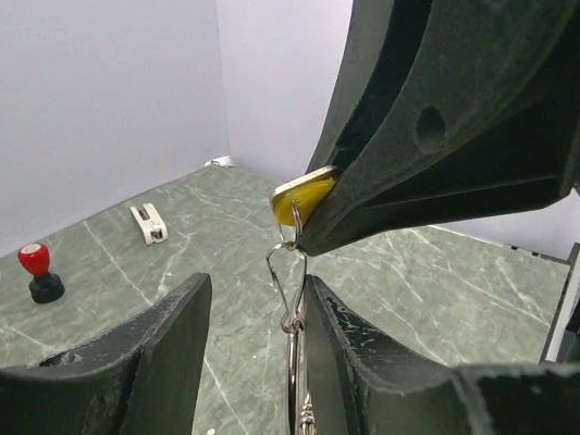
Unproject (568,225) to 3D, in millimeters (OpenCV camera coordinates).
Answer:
(414, 12, 644)

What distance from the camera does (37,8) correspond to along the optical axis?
60.7cm

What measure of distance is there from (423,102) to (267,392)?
1.306ft

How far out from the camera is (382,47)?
0.092m

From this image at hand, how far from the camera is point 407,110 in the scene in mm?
81

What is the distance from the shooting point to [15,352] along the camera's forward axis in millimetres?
468

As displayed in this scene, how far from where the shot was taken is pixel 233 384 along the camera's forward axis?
428mm

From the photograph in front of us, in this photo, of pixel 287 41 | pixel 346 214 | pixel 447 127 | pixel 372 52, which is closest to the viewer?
pixel 447 127

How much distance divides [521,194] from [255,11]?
0.805 meters

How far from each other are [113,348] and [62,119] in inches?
28.35

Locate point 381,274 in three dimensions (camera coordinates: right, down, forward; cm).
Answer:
(12.6, 7.9, 59.2)

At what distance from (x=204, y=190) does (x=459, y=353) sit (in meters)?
0.556

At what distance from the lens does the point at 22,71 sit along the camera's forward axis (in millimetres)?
617

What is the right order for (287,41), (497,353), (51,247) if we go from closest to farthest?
(497,353), (51,247), (287,41)

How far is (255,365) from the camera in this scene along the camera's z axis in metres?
0.450

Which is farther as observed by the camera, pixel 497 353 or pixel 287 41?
pixel 287 41

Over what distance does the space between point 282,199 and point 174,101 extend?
798 mm

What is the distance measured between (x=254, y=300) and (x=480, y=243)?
364 millimetres

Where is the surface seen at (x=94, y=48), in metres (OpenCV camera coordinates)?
(-0.321, -0.277, 0.692)

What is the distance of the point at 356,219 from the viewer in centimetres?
12.2

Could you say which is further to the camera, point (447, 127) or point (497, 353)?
point (497, 353)

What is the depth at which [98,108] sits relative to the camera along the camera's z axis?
73.1 cm
